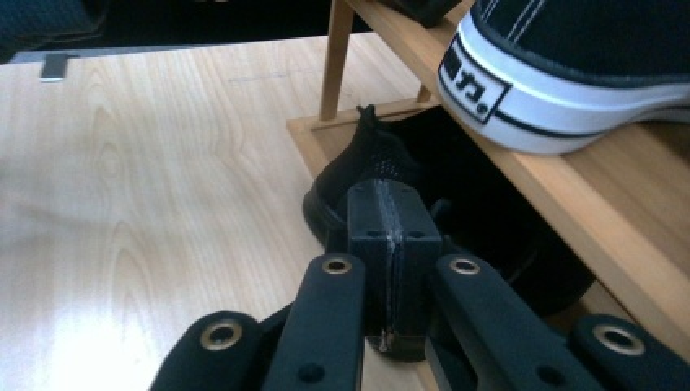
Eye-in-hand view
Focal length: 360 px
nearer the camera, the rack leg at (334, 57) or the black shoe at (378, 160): the black shoe
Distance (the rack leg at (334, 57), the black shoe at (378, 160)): 155 millimeters
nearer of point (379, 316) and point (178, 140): point (379, 316)
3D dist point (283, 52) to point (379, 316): 473 millimeters
